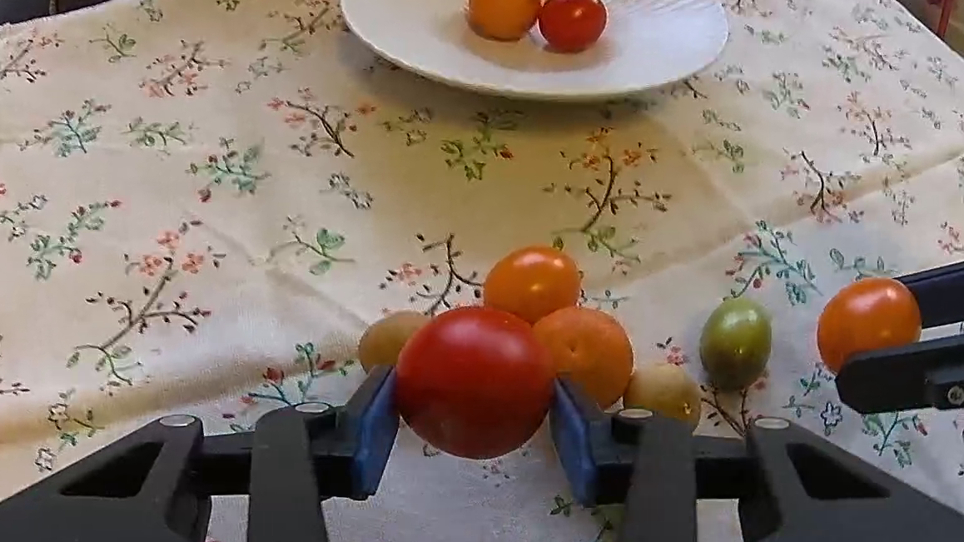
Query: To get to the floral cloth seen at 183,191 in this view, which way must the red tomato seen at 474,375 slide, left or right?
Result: left
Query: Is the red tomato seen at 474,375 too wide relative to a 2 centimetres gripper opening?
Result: yes
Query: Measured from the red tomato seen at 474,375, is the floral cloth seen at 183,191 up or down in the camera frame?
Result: up
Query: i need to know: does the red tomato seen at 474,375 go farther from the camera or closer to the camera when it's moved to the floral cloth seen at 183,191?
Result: farther
